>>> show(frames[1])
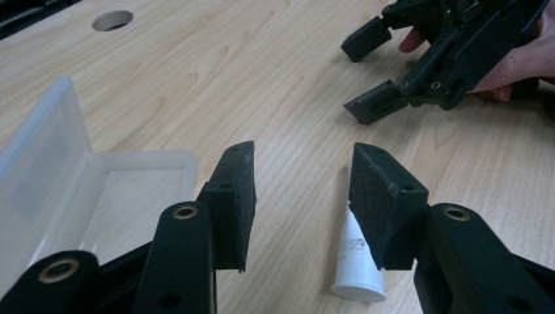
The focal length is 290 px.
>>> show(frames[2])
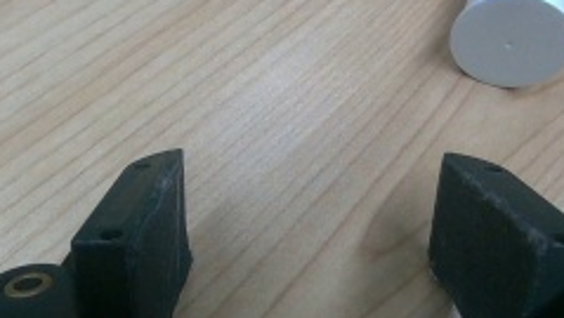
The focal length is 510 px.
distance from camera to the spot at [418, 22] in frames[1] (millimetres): 224
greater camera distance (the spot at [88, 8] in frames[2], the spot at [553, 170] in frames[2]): spot at [88, 8] in frames[2]
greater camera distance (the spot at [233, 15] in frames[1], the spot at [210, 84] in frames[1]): spot at [233, 15] in frames[1]
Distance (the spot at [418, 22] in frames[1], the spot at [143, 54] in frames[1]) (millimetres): 267
